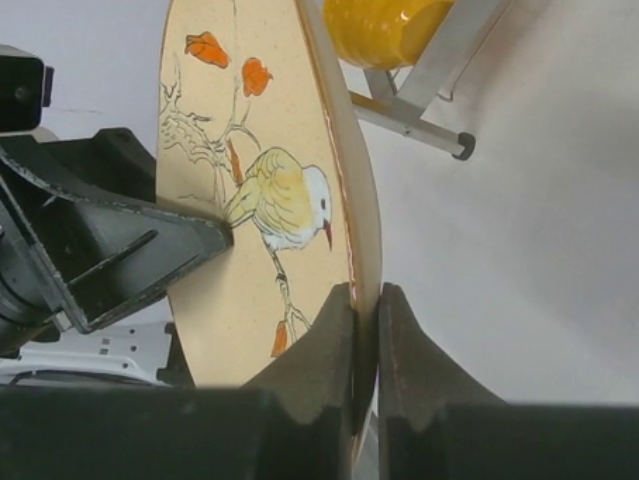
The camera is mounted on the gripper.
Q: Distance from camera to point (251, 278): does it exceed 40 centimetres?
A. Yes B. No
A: B
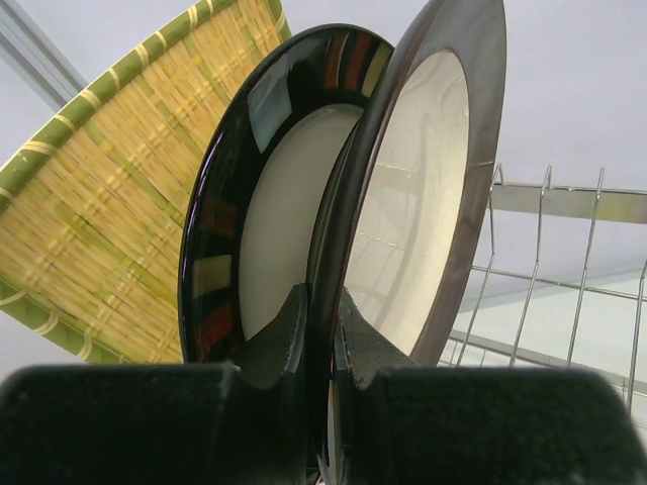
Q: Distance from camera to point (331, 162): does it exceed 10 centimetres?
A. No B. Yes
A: B
